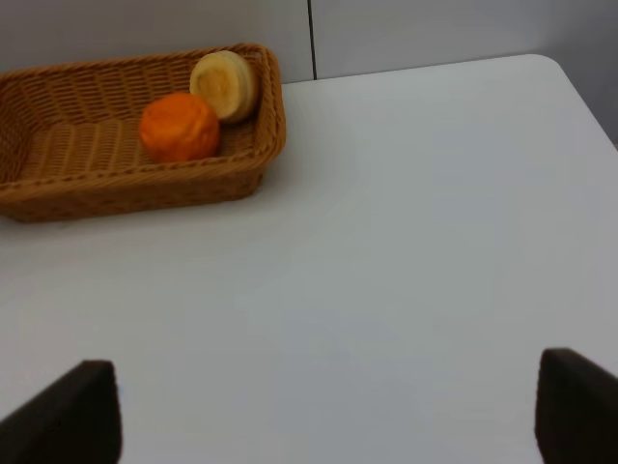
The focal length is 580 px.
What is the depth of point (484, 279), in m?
0.461
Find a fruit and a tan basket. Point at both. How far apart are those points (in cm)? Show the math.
Fruit: pixel (179, 126), depth ≈ 52.8 cm
Tan basket: pixel (73, 159), depth ≈ 59.1 cm
Offset in the image plane ≈ 12.1 cm
Depth offset = 59.1 - 52.8 = 6.3 cm
Straight-line distance = √(offset in the image plane² + depth offset²) = √(12.1² + 6.3²) = 13.6 cm
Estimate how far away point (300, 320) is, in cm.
44.7
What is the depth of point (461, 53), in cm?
67.6
